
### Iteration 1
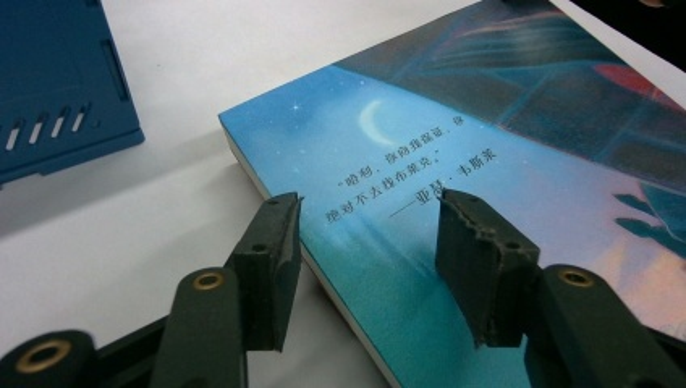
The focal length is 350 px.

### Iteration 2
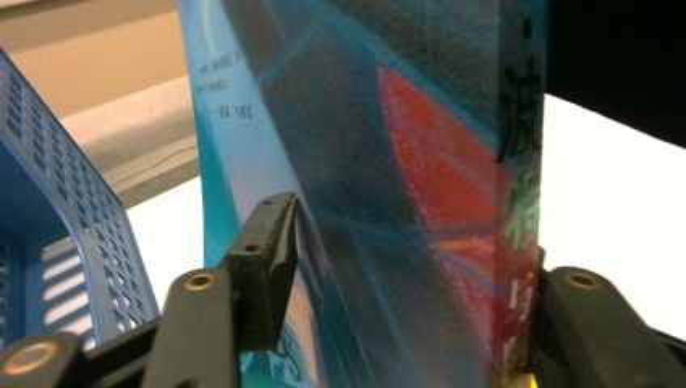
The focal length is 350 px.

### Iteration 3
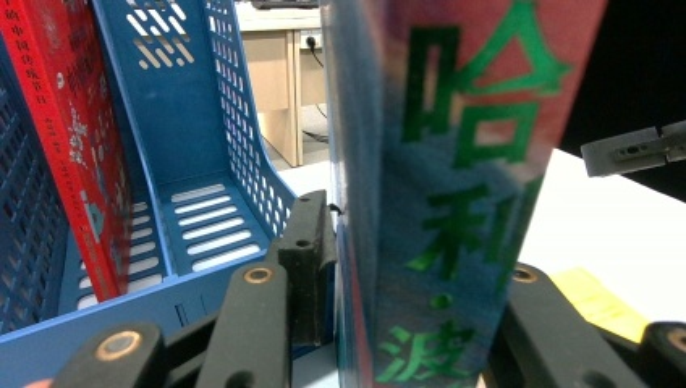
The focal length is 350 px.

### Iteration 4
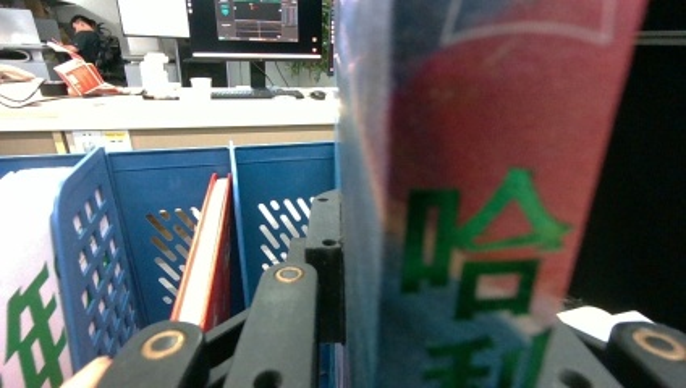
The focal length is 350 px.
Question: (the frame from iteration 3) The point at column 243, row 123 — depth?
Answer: 30.3 cm.

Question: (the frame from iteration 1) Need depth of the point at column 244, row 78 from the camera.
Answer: 18.6 cm.

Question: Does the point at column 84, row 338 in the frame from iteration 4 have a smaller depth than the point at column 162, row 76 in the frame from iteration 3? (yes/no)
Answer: Yes.

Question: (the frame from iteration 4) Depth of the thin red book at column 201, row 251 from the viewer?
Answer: 16.6 cm.

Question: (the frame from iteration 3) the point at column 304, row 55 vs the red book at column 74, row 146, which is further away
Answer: The point at column 304, row 55.

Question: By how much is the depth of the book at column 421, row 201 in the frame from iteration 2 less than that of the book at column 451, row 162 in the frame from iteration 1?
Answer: 5.6 cm.

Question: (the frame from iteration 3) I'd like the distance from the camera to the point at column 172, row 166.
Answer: 38.7 cm.

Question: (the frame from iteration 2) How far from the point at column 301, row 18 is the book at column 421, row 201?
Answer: 5.0 cm.

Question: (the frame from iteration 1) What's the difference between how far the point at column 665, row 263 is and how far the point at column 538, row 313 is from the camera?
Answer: 4.1 cm.

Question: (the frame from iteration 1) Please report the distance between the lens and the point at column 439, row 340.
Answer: 8.6 cm.

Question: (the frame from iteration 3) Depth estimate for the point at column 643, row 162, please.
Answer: 21.6 cm.

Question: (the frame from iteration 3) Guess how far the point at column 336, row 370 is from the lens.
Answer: 22.3 cm.

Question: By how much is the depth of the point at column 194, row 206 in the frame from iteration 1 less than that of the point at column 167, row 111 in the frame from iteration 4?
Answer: 112.1 cm.

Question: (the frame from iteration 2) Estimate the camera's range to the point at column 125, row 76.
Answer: 129.8 cm.

